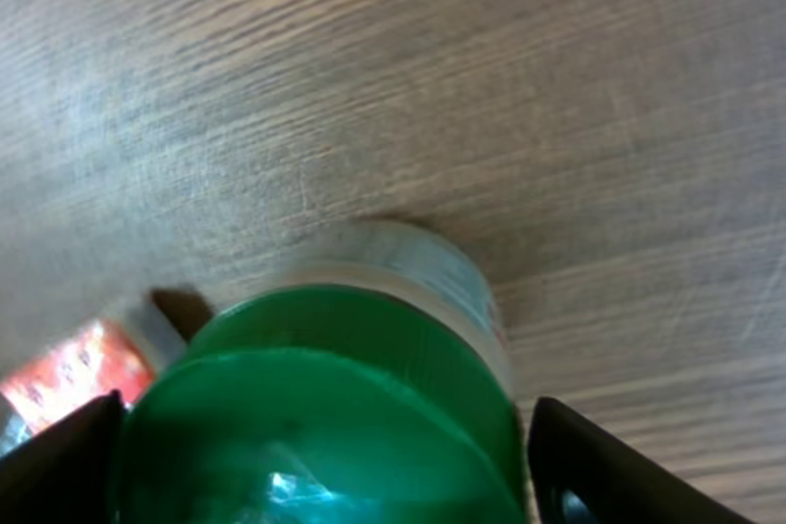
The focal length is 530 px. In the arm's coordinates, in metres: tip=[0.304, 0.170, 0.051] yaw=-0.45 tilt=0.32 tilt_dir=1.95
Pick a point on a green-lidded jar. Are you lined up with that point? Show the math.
Green-lidded jar: at (326, 416)
Spot straight below the gripper: (326, 422)
Offset right in the image ≈ 0.005 m
Offset up in the image ≈ 0.015 m
Image right, in the arm's axes = (cos(yaw), sin(yaw)) = (cos(-0.45), sin(-0.45)) = (0.900, -0.435)
Image up, in the arm's axes = (-sin(yaw), cos(yaw)) = (0.435, 0.900)
Move = offset right × image right + offset up × image up = 0.005 × (0.900, -0.435) + 0.015 × (0.435, 0.900) = (0.011, 0.011) m
New position = tip + move = (0.304, 0.170) + (0.011, 0.011) = (0.315, 0.181) m
Distance to move = √(0.011² + 0.011²) = 0.016 m
Lined up (within 0.02 m)? 0.016 < 0.02, so yes
